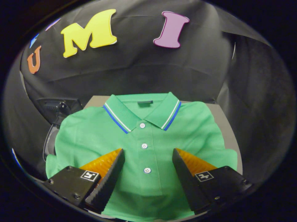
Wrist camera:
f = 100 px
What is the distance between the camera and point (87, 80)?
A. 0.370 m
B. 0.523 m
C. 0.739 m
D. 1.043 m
B. 0.523 m

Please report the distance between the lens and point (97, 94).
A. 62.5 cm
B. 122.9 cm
A. 62.5 cm

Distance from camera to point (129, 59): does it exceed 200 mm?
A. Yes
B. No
A. Yes

